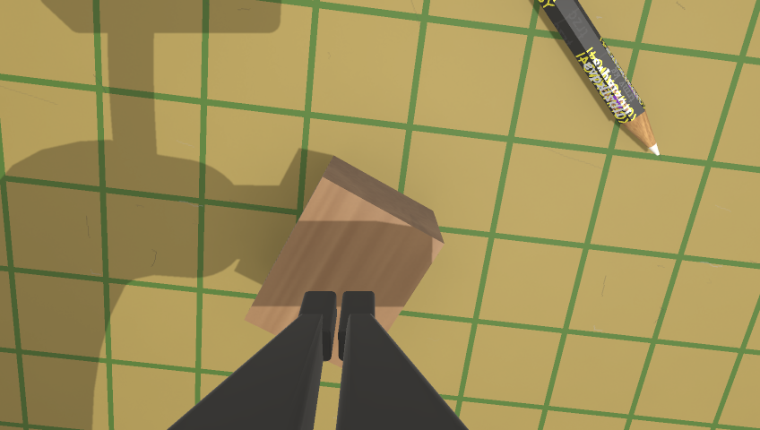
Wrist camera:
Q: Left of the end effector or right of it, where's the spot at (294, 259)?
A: For alignment with the spot at (294, 259), the direction of travel is left.
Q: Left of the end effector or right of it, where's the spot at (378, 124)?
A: For alignment with the spot at (378, 124), the direction of travel is right.
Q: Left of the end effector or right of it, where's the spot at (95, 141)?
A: For alignment with the spot at (95, 141), the direction of travel is left.
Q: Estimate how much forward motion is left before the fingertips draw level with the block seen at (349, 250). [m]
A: Only counting the approach direction, the block seen at (349, 250) is forward of the fingertip plane by 0.019 meters.
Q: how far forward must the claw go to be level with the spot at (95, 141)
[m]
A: The forward distance from the fingertips along the gripper's axis to the spot at (95, 141) is 0.060 meters.
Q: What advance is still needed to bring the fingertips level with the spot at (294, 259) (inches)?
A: The spot at (294, 259) lies ahead of the gripper tips, along the gripper axis, by 0.8 inches.
